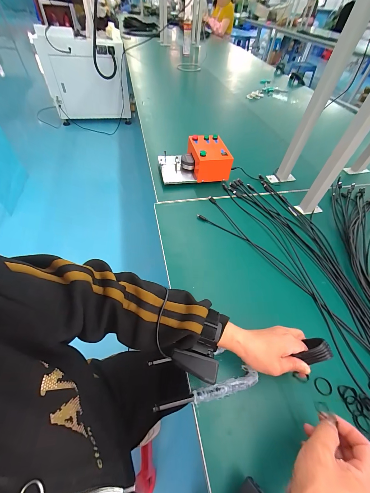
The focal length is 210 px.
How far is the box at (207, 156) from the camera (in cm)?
68.3
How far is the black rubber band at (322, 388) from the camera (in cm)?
35.3
